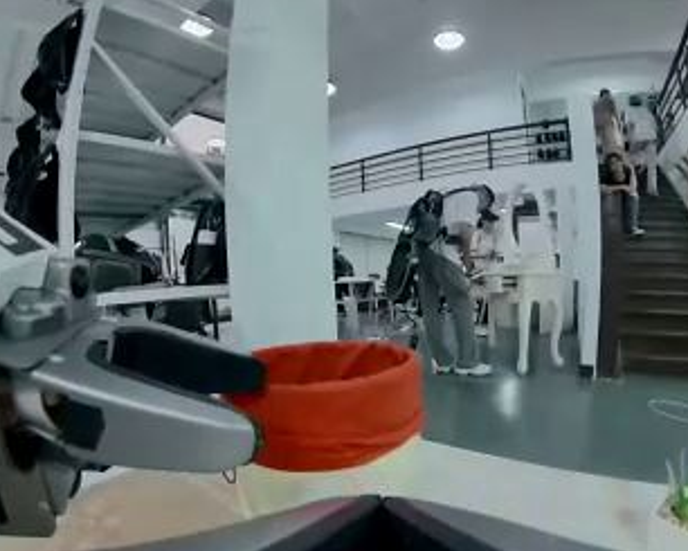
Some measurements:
farther target (the spot at (252, 95), the spot at (142, 219)) = the spot at (142, 219)
farther of the spot at (127, 163) and the spot at (653, 248) = the spot at (653, 248)
the spot at (659, 439) camera depth = 103 centimeters
camera-to-spot at (538, 297) distance = 226 centimeters
the spot at (653, 248) to the spot at (142, 219) straight line = 432 centimeters
measured depth of the spot at (648, 295) = 224 centimeters
